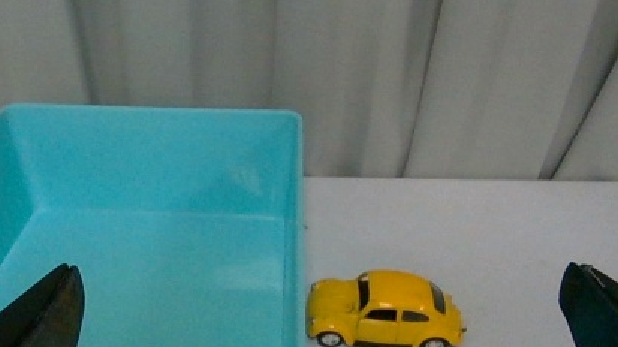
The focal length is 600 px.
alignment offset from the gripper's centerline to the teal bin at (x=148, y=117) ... Left 10 cm; down 15 cm
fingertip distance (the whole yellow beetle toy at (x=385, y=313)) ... 31 cm
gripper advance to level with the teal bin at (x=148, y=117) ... 34 cm
